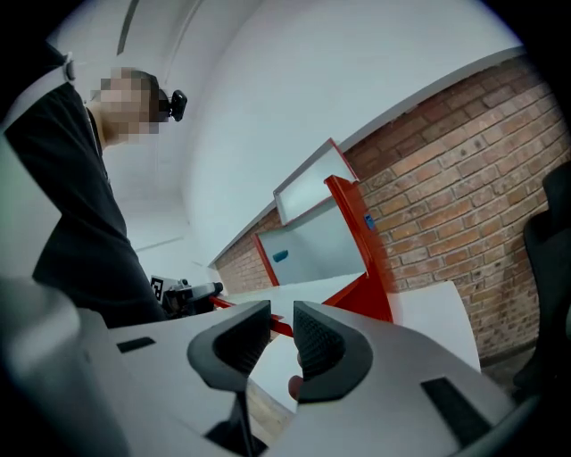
Which has more distance from the camera: the surface at (217,269) or the surface at (193,182)?
the surface at (217,269)
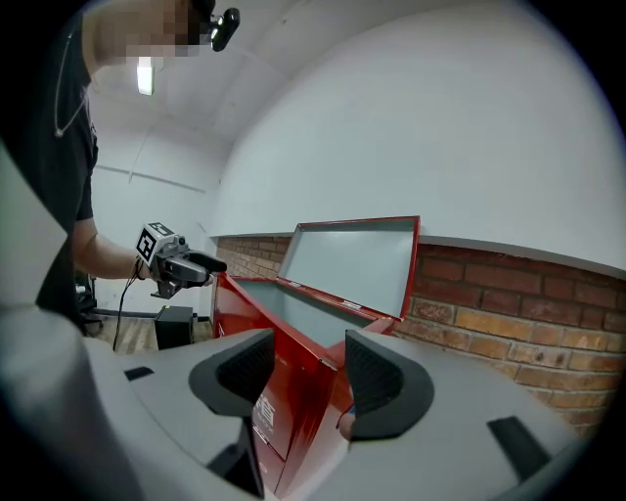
Which has more distance from the camera: the surface at (174,218) or the surface at (358,181)?
the surface at (174,218)
